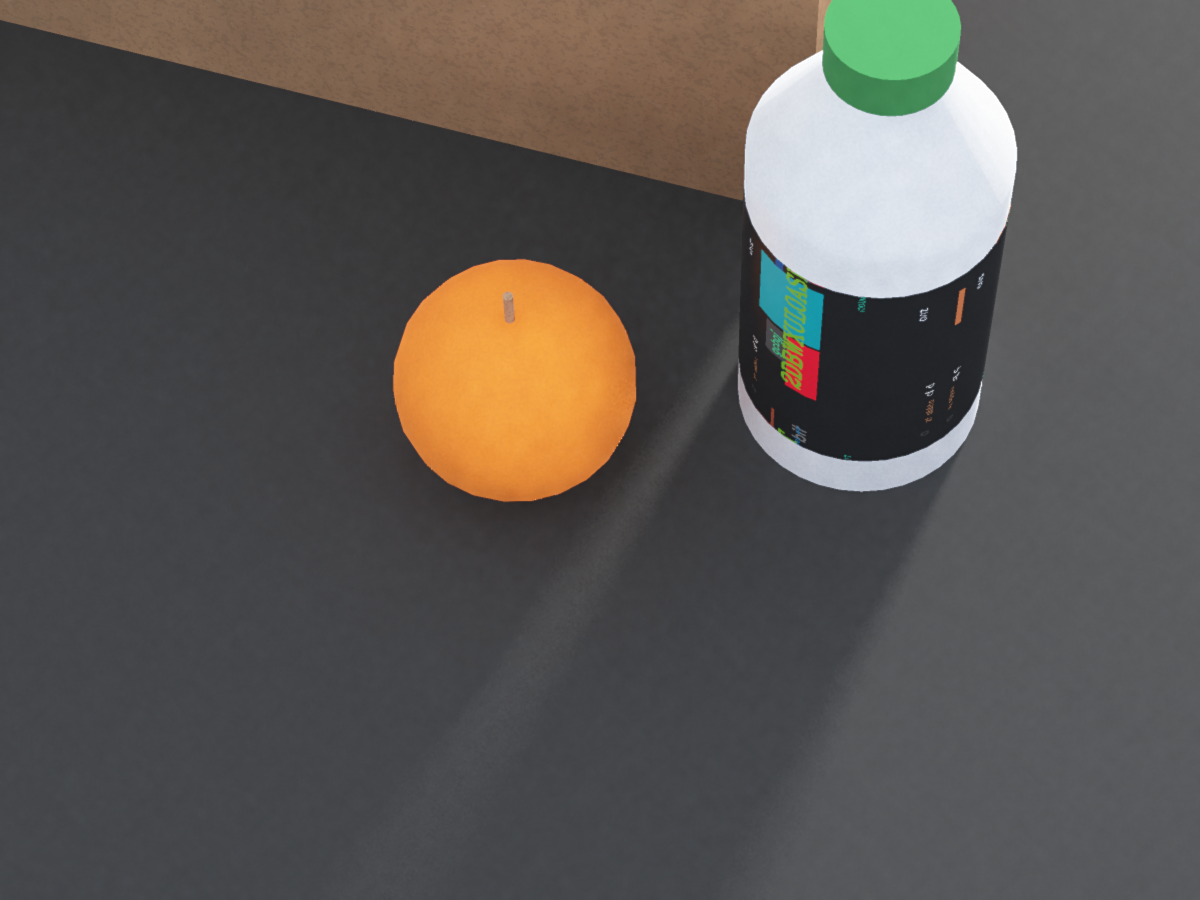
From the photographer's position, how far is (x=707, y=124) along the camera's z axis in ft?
2.648

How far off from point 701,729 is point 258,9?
23.4cm

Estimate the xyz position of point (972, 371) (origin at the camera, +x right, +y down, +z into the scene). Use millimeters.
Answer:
(92, -19, 759)

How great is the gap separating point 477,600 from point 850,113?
0.550 feet

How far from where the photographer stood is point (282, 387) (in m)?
0.804

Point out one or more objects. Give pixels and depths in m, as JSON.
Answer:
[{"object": "bottle", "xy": [872, 248], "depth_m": 0.693}]

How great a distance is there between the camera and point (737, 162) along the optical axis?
0.817m

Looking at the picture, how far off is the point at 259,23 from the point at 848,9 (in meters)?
0.216

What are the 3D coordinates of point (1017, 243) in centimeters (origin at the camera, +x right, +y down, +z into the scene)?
(11.2, -5.6, 82.2)

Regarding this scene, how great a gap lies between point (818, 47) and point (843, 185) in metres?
0.092

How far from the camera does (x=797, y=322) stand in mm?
728

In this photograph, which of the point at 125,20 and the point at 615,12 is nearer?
the point at 615,12

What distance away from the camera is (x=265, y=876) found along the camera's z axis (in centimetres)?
73.2

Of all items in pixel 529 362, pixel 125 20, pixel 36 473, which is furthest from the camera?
pixel 125 20

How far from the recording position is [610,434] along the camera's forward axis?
0.756 m

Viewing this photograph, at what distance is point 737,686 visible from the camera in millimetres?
756

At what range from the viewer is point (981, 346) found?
755 mm

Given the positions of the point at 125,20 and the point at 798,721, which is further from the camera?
the point at 125,20
